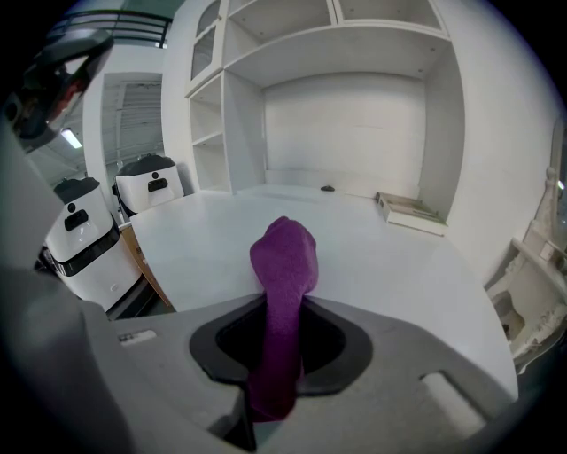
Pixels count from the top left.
Query: How far back from the lens is the surface at (340, 340)? Measure in cm.
Result: 5.1 centimeters.
Query: Which is the more faraway one, the surface at (237, 238) or the cloth located at (286, 256)?
Result: Probably the surface at (237, 238).
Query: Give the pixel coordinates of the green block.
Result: I can't see the green block here.
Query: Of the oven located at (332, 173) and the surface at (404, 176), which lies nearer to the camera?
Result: I don't see the oven anywhere in the frame.
